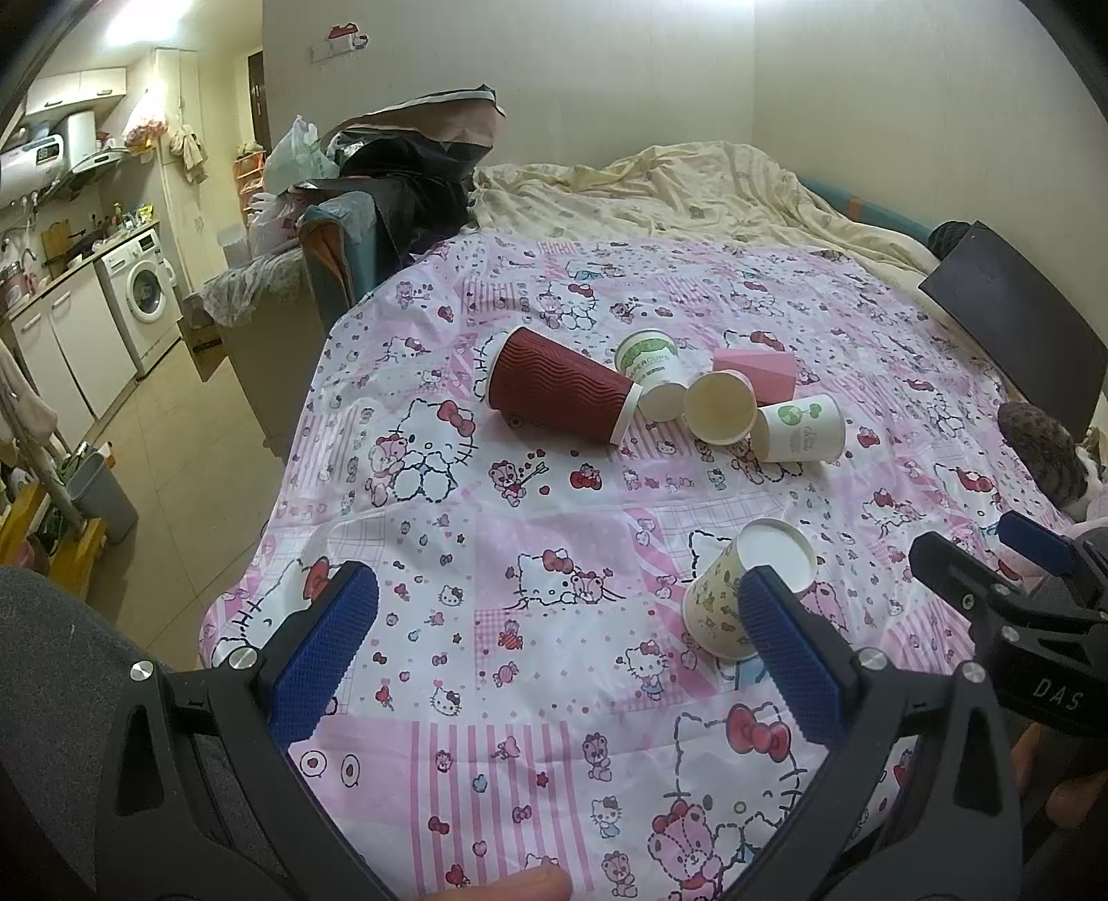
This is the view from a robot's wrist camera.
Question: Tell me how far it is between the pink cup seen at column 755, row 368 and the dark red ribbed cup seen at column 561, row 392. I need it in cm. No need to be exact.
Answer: The distance is about 22 cm.

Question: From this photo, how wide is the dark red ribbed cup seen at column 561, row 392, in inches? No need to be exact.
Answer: Looks like 3 in.

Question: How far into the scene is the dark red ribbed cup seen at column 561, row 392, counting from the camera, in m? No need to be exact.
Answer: Roughly 0.37 m from the viewpoint.

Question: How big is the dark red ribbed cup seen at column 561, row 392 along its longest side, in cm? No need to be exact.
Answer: About 13 cm.

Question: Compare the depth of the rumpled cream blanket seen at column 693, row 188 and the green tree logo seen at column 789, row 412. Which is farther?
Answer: The farther one is the rumpled cream blanket.

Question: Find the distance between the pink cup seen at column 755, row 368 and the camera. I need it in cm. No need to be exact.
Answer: Close to 42 cm.

